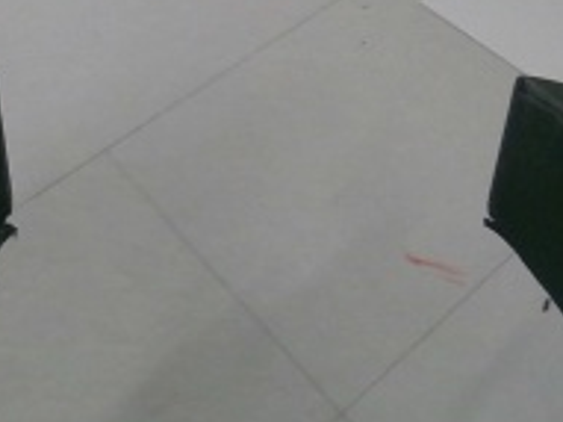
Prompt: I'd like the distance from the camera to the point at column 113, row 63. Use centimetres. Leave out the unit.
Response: 18.9

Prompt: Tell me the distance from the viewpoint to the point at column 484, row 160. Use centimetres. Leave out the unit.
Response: 17.1

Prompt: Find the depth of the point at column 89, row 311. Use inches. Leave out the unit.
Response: 5.8

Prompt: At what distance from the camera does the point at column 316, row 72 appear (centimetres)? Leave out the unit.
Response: 18.8

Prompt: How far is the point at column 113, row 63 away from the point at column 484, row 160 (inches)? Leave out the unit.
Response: 4.3

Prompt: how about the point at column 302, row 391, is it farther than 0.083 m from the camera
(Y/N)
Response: Y

